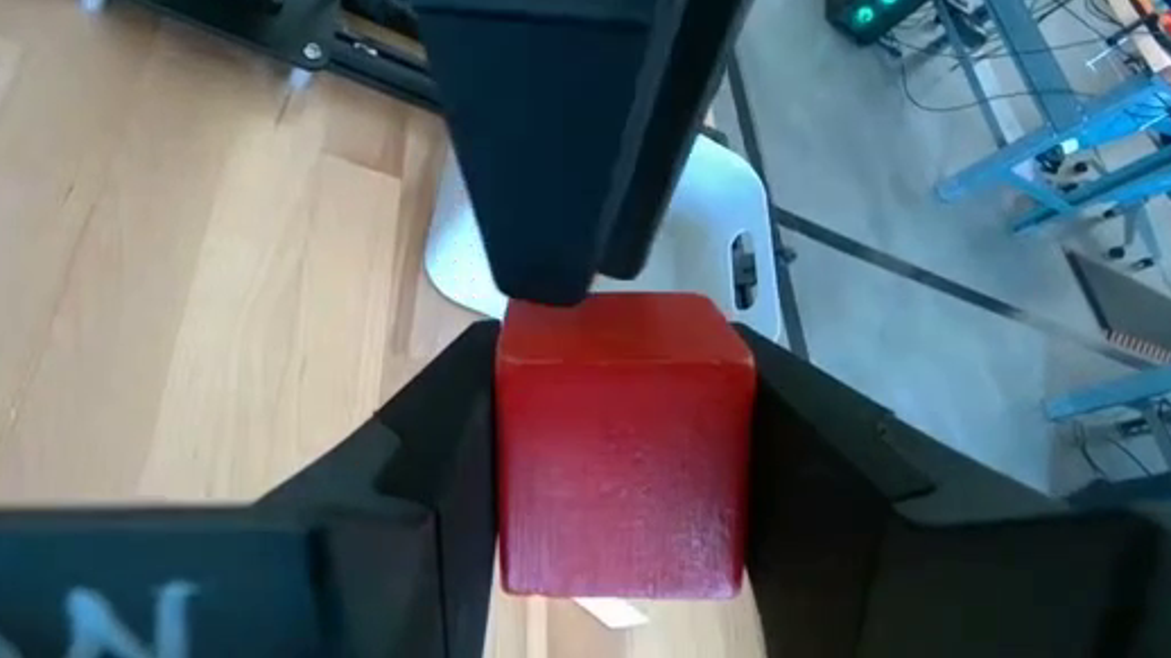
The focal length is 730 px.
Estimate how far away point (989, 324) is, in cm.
271.5
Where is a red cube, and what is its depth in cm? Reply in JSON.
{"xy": [622, 439], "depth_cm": 8.7}
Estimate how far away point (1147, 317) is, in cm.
357.2
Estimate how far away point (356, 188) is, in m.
0.403
